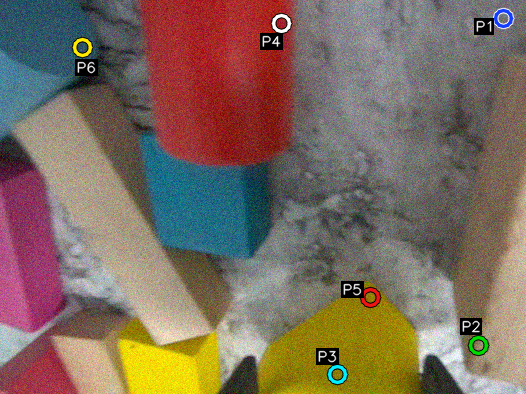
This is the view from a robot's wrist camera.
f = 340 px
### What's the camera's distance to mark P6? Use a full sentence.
Measured from the camera, mark P6 is 9.4 centimeters away.

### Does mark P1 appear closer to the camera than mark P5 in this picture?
Yes

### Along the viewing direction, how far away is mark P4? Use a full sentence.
The camera is separated from mark P4 by 6.1 centimeters.

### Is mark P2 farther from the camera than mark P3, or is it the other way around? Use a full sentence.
Between mark P2 and mark P3, the object deeper in the scene is mark P3.

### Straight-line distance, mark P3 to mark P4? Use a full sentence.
The 3D distance between mark P3 and mark P4 comes to 7.7 centimeters.

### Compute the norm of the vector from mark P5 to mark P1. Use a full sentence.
The direct distance between mark P5 and mark P1 works out to 7.3 centimeters.

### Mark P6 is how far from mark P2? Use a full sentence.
The straight-line distance between mark P2 and mark P6 is 11.2 centimeters.

